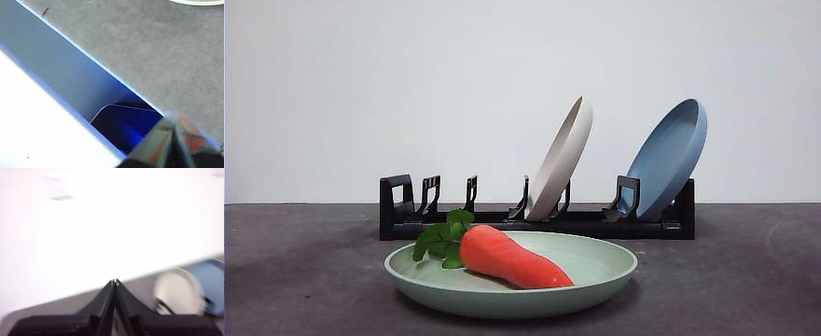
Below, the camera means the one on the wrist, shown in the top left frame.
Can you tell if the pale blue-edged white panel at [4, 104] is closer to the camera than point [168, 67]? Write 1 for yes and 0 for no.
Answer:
0
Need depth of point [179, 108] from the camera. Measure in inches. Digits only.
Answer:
12
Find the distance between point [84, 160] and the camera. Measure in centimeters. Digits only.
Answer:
34
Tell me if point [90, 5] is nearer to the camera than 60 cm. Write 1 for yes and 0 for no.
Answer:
1
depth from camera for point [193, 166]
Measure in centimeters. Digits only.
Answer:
9
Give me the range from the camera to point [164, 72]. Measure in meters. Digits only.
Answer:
0.32
